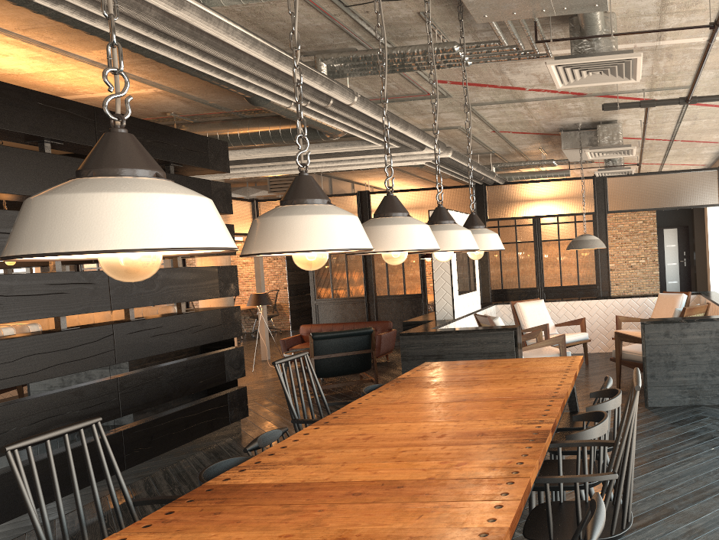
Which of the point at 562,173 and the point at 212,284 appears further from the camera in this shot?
the point at 562,173

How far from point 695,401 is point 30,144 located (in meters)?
5.54

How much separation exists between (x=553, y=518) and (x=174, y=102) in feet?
18.0

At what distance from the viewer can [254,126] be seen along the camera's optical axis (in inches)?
267

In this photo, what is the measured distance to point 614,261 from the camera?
45.6 feet

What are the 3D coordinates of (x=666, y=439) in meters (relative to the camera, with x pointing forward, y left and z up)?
(4.51, -2.32, -1.33)

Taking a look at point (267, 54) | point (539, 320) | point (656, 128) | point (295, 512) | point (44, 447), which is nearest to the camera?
point (295, 512)

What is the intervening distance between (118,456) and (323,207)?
4027 mm

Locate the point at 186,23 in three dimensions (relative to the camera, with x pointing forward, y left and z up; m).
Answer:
(3.60, 0.81, 1.22)

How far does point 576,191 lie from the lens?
9.71m

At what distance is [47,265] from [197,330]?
71.9 inches

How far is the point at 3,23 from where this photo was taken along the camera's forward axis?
4.74m

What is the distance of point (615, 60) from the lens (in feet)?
12.5

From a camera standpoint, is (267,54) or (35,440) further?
(267,54)

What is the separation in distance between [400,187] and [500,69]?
8364mm

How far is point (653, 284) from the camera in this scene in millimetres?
13541

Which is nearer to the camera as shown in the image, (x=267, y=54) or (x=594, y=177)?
(x=267, y=54)

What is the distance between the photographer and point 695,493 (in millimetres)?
3427

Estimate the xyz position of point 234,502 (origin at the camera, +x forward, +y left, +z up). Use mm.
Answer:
(2228, 369, -736)

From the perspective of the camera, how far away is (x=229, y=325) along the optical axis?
6.55 metres

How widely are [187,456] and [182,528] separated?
13.5ft

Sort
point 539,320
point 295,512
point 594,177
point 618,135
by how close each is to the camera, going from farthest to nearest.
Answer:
point 594,177 > point 539,320 > point 618,135 > point 295,512

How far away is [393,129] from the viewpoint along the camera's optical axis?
20.2 ft
